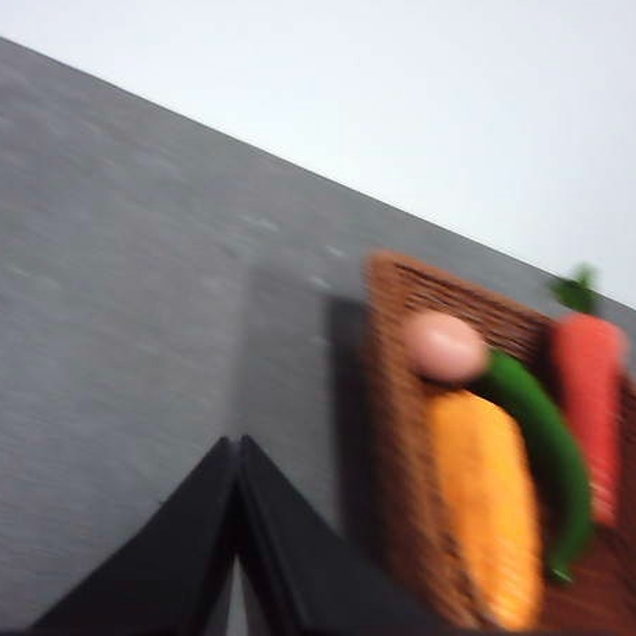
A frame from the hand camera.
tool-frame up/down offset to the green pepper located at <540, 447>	Down 13.6 centimetres
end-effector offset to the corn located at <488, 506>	Right 10.4 centimetres, then down 10.1 centimetres, then forward 11.3 centimetres
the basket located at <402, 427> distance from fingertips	17.2 centimetres
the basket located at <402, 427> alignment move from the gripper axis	Right 7.2 centimetres, then down 7.8 centimetres
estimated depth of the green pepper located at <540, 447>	36.7 centimetres
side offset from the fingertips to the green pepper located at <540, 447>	Right 17.4 centimetres
